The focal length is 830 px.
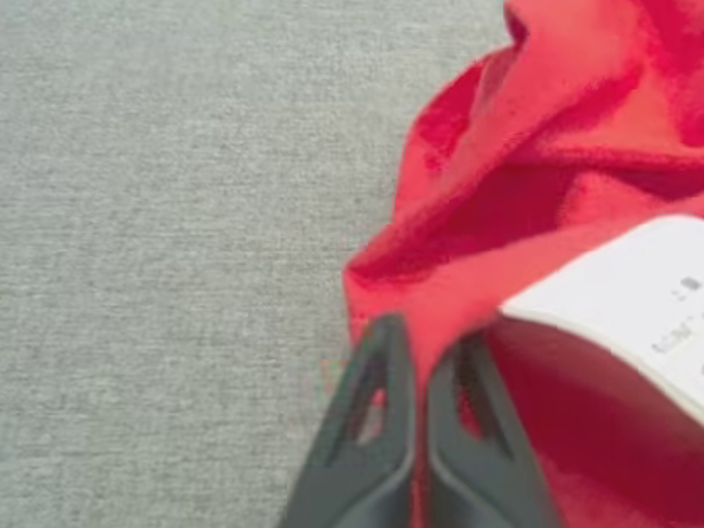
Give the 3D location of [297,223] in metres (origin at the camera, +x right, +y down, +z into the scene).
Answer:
(-0.014, -0.010, 0.211)

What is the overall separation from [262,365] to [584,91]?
8.8 centimetres

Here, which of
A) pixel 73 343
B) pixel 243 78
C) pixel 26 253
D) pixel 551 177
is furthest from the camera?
pixel 243 78

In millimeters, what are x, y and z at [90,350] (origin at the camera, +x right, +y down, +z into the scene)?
(-57, 19, 184)

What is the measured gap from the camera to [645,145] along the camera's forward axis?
6.27 inches

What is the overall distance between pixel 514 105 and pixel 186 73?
0.137m

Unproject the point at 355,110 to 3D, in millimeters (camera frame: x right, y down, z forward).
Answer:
(1, -46, 248)

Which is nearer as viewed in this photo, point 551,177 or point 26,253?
point 551,177

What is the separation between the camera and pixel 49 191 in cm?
22.2

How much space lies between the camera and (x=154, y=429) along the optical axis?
6.65 inches

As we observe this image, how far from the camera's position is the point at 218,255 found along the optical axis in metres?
0.204

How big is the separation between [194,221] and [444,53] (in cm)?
11.0

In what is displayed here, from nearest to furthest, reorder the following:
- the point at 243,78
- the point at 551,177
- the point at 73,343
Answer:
the point at 551,177 < the point at 73,343 < the point at 243,78

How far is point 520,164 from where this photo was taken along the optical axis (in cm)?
16.2

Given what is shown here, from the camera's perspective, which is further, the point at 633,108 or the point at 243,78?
the point at 243,78

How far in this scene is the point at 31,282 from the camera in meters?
0.198

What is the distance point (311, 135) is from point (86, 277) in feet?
0.248

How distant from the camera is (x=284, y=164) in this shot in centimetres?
22.9

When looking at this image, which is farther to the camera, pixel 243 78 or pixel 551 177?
pixel 243 78

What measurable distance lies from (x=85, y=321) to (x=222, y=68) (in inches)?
4.33

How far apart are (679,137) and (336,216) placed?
0.282 ft

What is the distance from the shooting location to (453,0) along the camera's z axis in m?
0.306

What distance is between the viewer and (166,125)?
24.3 cm
